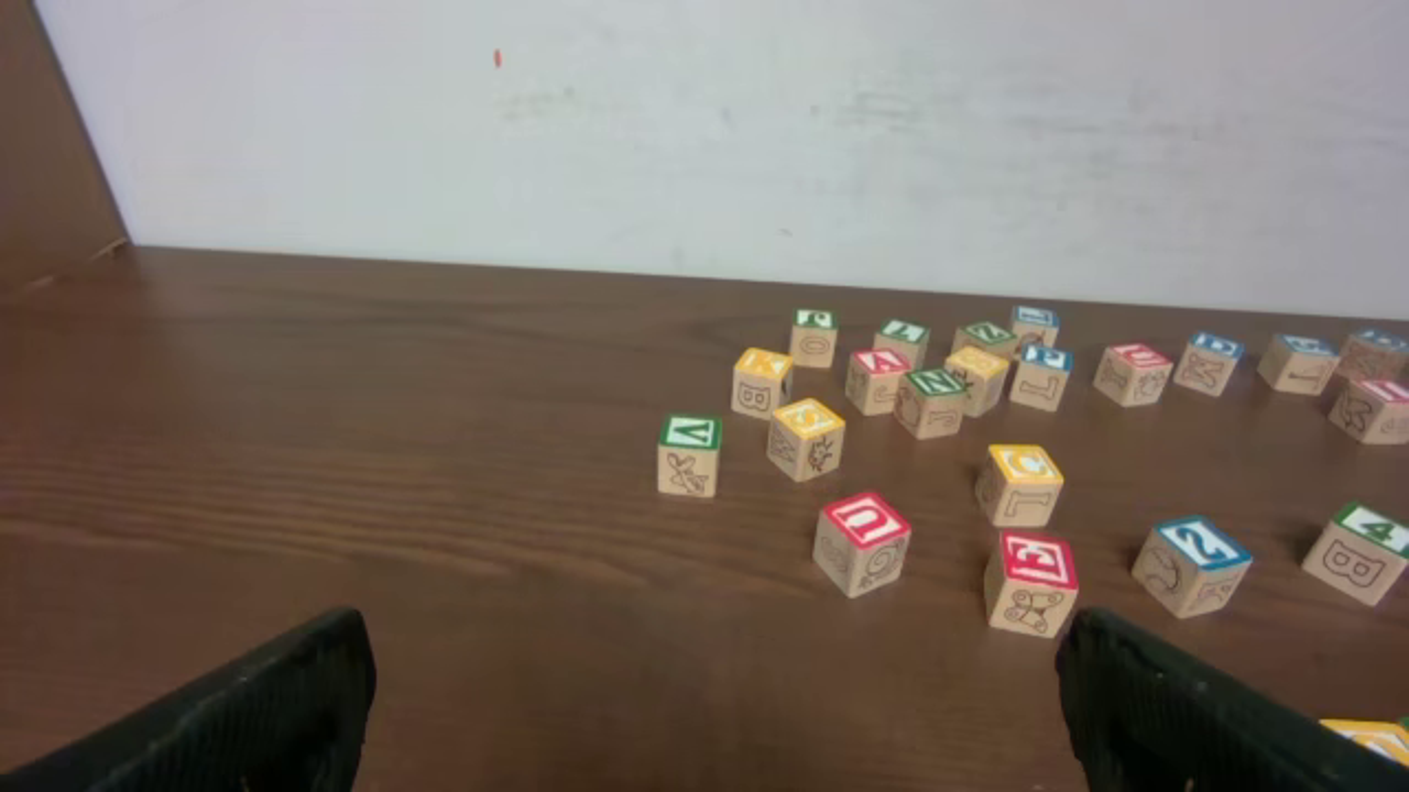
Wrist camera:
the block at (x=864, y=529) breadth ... 2 inches.
